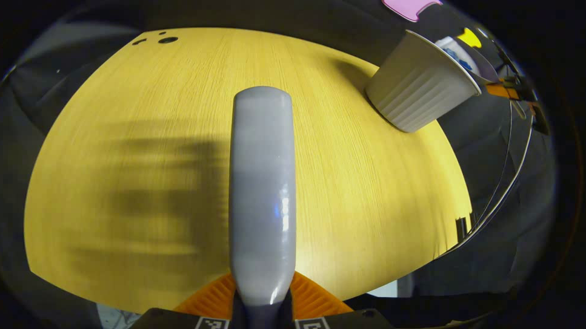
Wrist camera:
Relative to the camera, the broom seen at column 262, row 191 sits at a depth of 3.9 inches.
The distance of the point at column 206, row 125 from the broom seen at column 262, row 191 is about 6.8 inches.
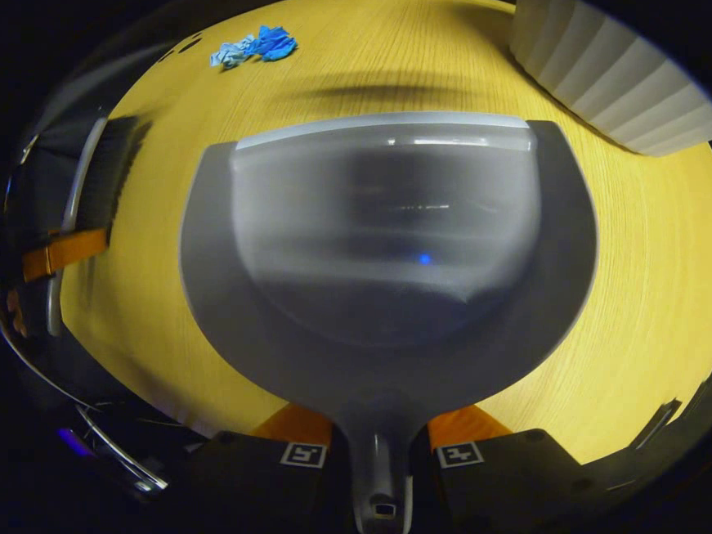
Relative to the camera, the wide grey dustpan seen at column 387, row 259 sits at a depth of 5.3 inches.
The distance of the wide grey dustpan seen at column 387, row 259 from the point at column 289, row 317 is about 2.7 inches.
